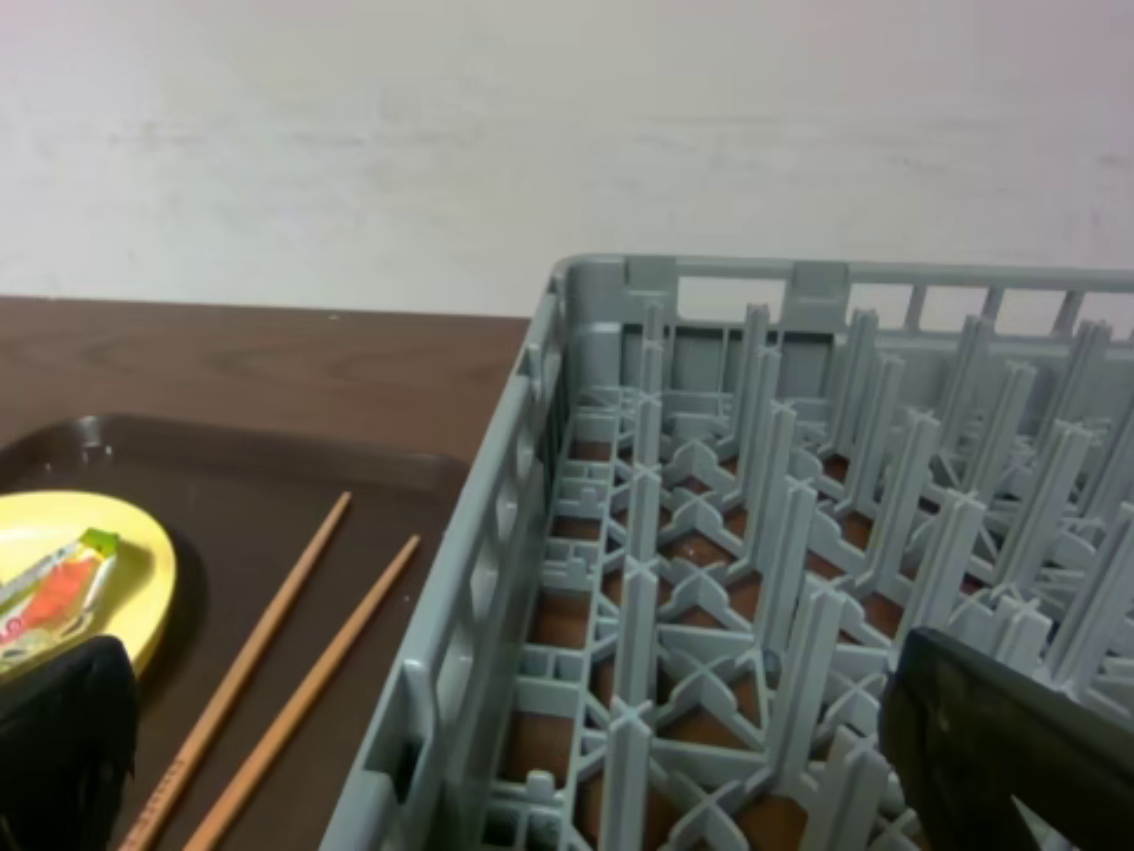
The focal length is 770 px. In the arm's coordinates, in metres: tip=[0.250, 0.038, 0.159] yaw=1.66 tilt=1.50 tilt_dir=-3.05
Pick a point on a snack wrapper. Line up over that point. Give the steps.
Snack wrapper: pixel (36, 613)
Going straight down, the gripper lands: below the image
Error right in the image ≈ -0.209 m
Error up in the image ≈ 0.181 m
Image right, in the arm's axes = (cos(yaw), sin(yaw)) = (cos(1.66), sin(1.66)) = (-0.089, 0.996)
Image up, in the arm's axes = (-sin(yaw), cos(yaw)) = (-0.996, -0.089)
Move = error right · image right + error up · image up = -0.209 · (-0.089, 0.996) + 0.181 · (-0.996, -0.089) = (-0.162, -0.224) m
Goal = tip + move = (0.250, 0.038) + (-0.162, -0.224) = (0.088, -0.186) m
Distance to move = √((-0.162)² + (-0.224)²) = 0.276 m
Lined up before moving (within 0.02 m)? 0.276 ≥ 0.02, so no
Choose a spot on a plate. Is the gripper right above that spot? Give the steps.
Plate: pixel (10, 530)
Going straight down, the gripper lands: below the image
Error right in the image ≈ -0.255 m
Error up in the image ≈ 0.242 m
Image right, in the arm's axes = (cos(yaw), sin(yaw)) = (cos(1.66), sin(1.66)) = (-0.089, 0.996)
Image up, in the arm's axes = (-sin(yaw), cos(yaw)) = (-0.996, -0.089)
Move = error right · image right + error up · image up = -0.255 · (-0.089, 0.996) + 0.242 · (-0.996, -0.089) = (-0.218, -0.276) m
Goal = tip + move = (0.250, 0.038) + (-0.218, -0.276) = (0.032, -0.238) m
Distance to move = √((-0.218)² + (-0.276)²) = 0.352 m
Lined up (within 0.02 m)? 0.352 ≥ 0.02, so no
